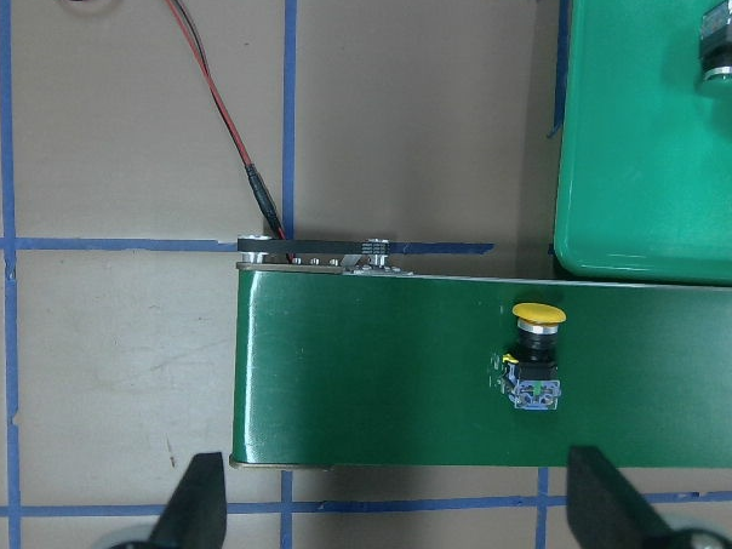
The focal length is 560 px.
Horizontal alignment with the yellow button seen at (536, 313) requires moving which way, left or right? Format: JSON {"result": "right"}
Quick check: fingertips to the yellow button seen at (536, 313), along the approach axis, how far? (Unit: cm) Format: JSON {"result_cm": 27.0}
